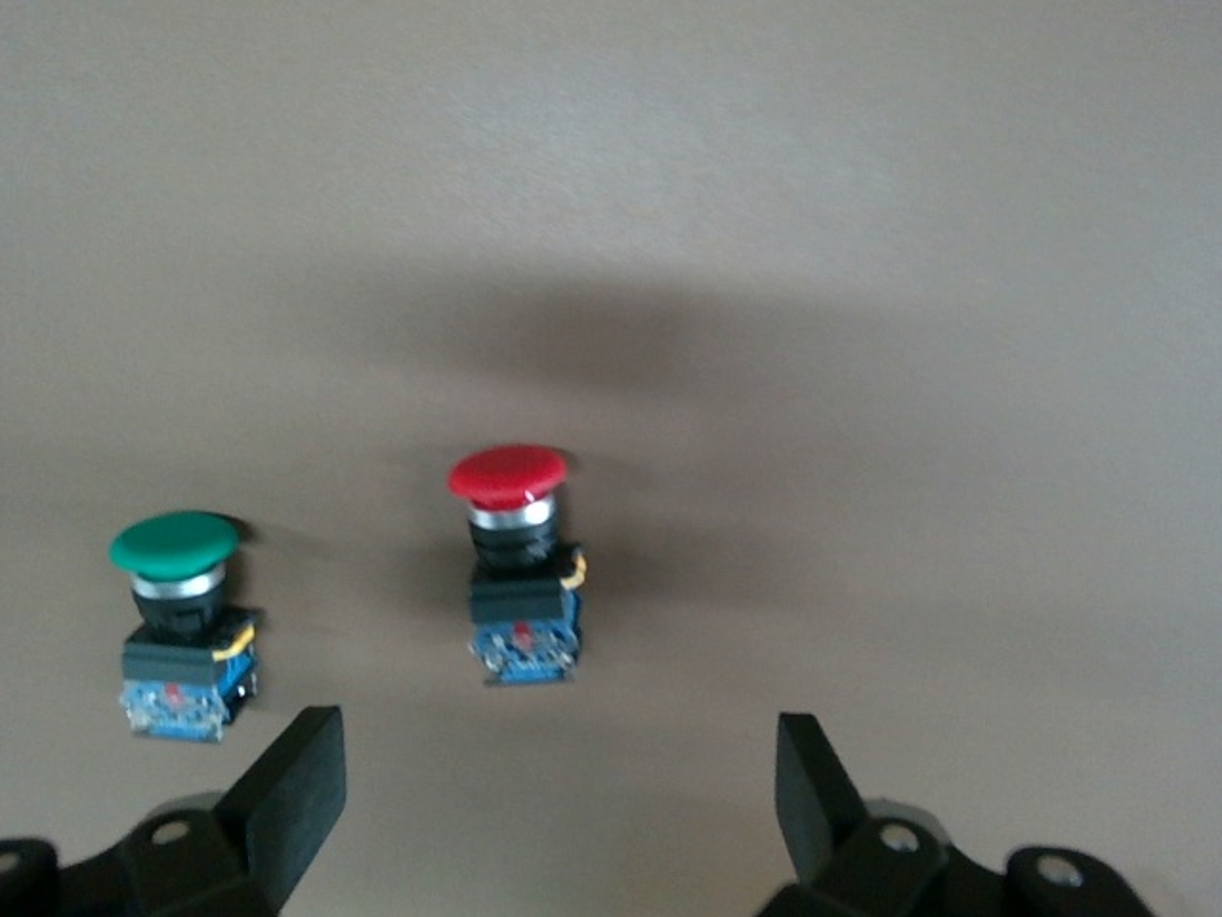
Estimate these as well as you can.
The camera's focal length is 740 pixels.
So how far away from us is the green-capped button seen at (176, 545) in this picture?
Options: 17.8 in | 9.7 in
9.7 in
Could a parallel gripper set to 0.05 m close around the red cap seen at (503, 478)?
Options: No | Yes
Yes
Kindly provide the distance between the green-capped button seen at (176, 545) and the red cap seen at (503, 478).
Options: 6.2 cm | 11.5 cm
11.5 cm
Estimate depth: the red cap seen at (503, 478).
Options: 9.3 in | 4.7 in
9.3 in
